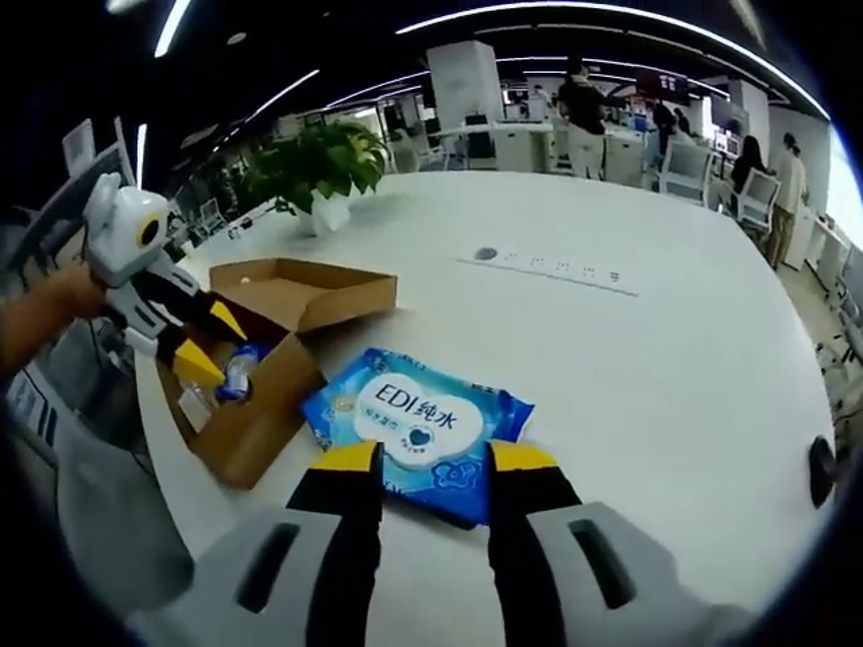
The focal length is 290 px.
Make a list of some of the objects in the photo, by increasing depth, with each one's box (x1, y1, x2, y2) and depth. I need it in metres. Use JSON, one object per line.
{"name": "small blue white package", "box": [302, 348, 533, 524], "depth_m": 0.201}
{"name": "small blue white package", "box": [216, 344, 272, 402], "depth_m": 0.259}
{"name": "brown cardboard box", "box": [159, 259, 396, 489], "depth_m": 0.351}
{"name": "white power strip", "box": [457, 247, 639, 297], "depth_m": 0.382}
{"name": "green potted plant", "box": [247, 123, 387, 235], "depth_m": 0.545}
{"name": "white cabinet", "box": [494, 129, 546, 173], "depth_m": 2.487}
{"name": "office chair", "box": [196, 198, 228, 239], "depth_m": 3.572}
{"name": "office chair", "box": [464, 115, 496, 170], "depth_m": 4.055}

